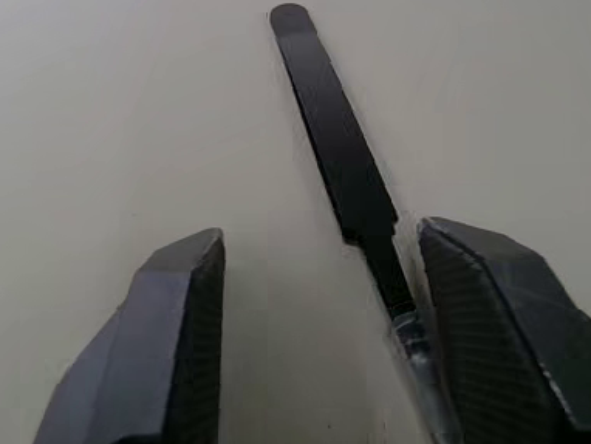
The point at [313, 308] is at a depth of 101 millimetres.
The point at [537, 291] is at a depth of 70 millimetres.
The depth of the point at [393, 418] is 91 millimetres.
From where the picture was taken, the point at [311, 409] is about 91 millimetres away.
The point at [237, 215] lies at roughly 112 millimetres from the camera.
The camera is separated from the point at [307, 433] by 89 millimetres.
From the point at [313, 308] to the point at [537, 291] it is 40 millimetres.
